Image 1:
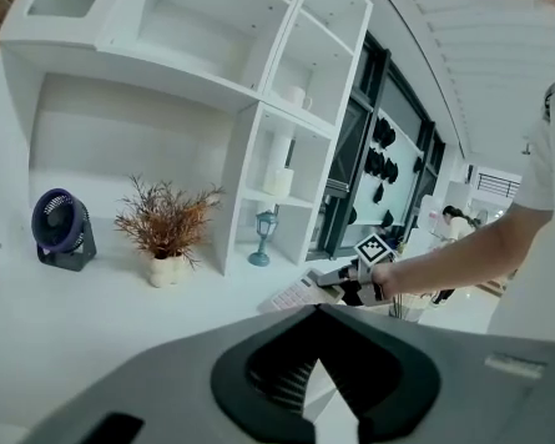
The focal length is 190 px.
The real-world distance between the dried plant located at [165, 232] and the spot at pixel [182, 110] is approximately 45.3 centimetres.
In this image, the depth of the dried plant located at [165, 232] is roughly 40.6 centimetres.
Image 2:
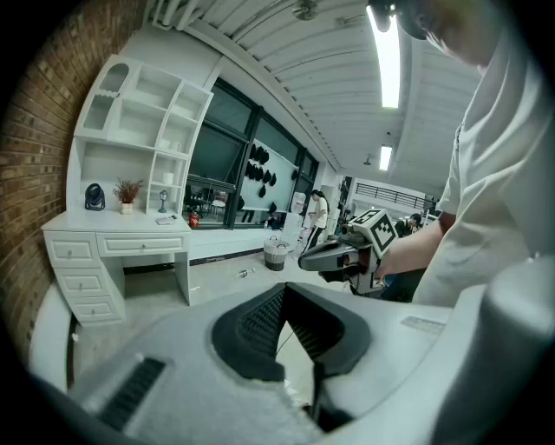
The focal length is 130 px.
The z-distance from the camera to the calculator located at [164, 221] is 74.3 centimetres.
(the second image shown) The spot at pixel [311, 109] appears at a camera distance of 196.8 centimetres.
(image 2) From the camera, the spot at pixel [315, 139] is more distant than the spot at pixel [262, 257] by 42.2 centimetres.
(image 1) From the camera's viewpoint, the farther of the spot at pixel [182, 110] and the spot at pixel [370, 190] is the spot at pixel [370, 190].
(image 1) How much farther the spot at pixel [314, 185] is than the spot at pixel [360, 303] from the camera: 23.5 centimetres.
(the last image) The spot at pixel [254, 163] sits 220.5 centimetres from the camera.
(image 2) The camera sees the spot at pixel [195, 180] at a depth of 154.6 centimetres.
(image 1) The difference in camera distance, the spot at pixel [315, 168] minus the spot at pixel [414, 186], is -178.1 centimetres.
